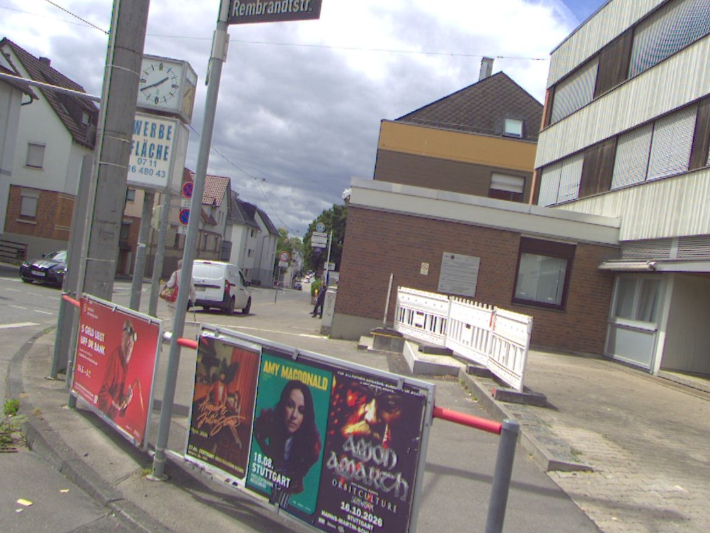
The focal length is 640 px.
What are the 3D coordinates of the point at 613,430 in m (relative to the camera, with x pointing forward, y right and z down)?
(7.55, 3.09, 1.88)

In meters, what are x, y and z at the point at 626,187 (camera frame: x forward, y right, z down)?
(17.46, 7.39, -2.05)

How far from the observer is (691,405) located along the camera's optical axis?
10530mm

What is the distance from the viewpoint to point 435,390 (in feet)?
32.5

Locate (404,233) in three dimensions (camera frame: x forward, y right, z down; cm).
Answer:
(1727, 134, -84)

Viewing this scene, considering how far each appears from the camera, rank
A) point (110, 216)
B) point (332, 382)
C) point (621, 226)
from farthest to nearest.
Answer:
point (621, 226) → point (332, 382) → point (110, 216)

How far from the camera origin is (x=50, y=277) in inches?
902

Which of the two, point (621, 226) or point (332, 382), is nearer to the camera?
point (332, 382)

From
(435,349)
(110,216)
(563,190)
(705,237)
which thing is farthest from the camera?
(563,190)

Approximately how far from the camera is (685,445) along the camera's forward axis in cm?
722

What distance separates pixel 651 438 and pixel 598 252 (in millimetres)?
10394

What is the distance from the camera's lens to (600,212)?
60.7 feet

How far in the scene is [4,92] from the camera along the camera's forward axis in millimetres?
30368

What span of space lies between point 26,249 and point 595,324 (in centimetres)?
2966

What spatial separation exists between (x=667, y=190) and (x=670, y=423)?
824 cm

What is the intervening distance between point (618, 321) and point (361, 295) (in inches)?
266

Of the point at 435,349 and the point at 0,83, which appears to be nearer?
the point at 435,349

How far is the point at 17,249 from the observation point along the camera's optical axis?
37.2 m

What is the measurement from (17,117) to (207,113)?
31705 millimetres

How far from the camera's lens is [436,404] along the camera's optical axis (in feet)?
28.4

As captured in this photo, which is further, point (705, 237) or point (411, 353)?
point (705, 237)

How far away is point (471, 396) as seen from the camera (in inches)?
379

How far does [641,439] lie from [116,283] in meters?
6.12
